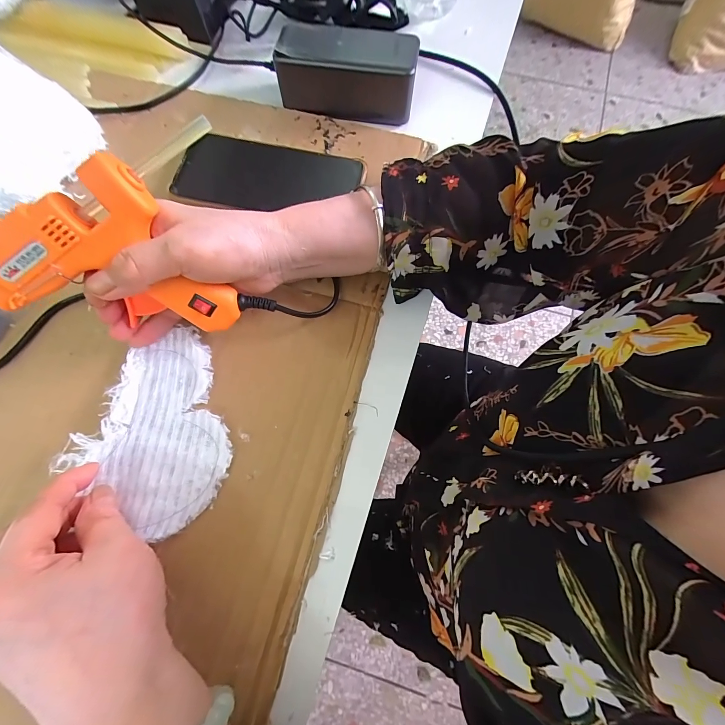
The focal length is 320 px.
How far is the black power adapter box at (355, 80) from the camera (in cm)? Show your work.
Edge pixels: (273, 60), (414, 81)
Actual size ≈ 13.7 cm
Apparent size = √((414 - 273)² + (81 - 60)²) = 143 px
Depth = focal length · actual size / apparent size = 320 · 13.7 / 143 = 30.7 cm
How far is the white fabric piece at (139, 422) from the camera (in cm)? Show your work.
Edge pixels: (199, 333), (96, 483)
Actual size ≈ 12.6 cm
Apparent size = √((199 - 96)² + (483 - 333)²) = 182 px
Depth = focal length · actual size / apparent size = 320 · 12.6 / 182 = 22.2 cm
